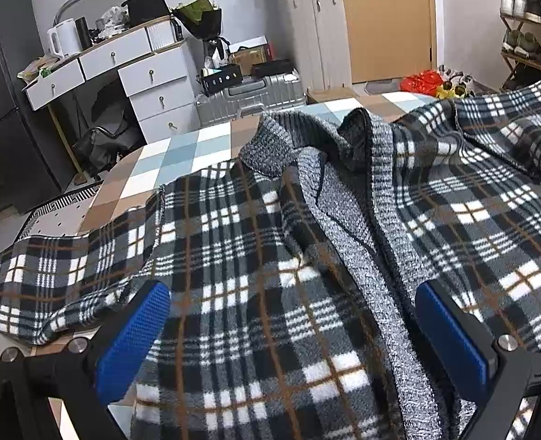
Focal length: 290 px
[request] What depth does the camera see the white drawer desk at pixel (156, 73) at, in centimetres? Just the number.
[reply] 111.3
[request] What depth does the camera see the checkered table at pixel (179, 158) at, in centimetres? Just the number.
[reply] 42.3
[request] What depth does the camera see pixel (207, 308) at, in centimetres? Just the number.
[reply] 20.5
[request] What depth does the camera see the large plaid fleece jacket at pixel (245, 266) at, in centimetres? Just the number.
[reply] 22.8
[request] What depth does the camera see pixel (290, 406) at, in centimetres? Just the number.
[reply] 14.0
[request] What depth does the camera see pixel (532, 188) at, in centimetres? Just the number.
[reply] 20.6
